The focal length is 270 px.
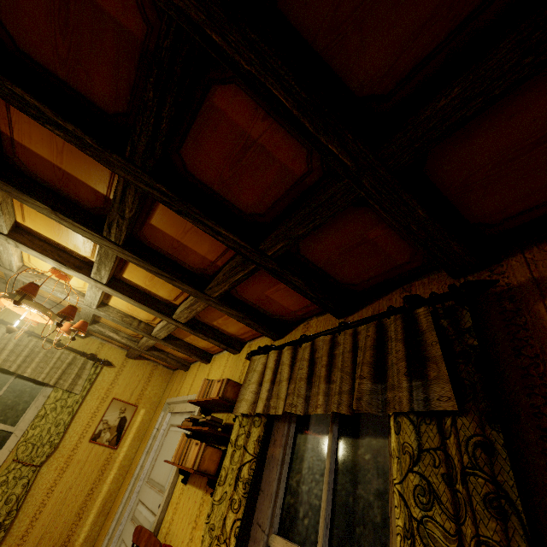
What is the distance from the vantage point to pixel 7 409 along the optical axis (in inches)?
149

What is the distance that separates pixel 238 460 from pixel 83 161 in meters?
2.22

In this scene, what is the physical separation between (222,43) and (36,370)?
16.1 feet

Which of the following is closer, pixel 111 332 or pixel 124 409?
pixel 111 332

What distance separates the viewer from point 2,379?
12.7ft

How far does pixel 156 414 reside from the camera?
4.58m

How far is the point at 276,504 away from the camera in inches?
66.9

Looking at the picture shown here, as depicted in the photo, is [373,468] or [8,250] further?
[8,250]

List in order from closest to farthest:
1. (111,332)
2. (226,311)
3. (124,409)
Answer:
1. (226,311)
2. (111,332)
3. (124,409)

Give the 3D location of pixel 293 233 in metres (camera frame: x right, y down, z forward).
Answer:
(0.11, -0.22, 1.55)

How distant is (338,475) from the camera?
1516 mm

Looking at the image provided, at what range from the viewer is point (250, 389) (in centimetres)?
216

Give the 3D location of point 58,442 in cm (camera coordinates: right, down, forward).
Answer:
(-301, 236, 383)

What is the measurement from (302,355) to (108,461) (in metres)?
4.16

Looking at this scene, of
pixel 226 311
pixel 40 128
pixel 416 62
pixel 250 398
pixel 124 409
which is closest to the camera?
pixel 416 62

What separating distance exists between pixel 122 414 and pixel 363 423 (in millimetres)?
4363

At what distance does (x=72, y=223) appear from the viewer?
6.45ft

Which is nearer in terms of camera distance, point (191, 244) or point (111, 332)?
point (191, 244)

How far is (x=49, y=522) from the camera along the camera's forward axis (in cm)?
356

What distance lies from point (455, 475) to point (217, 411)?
2.45 metres

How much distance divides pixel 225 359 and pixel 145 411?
2.30 m

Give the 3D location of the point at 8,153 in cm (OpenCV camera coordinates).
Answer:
(-169, -77, 175)

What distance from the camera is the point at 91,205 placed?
1954 mm
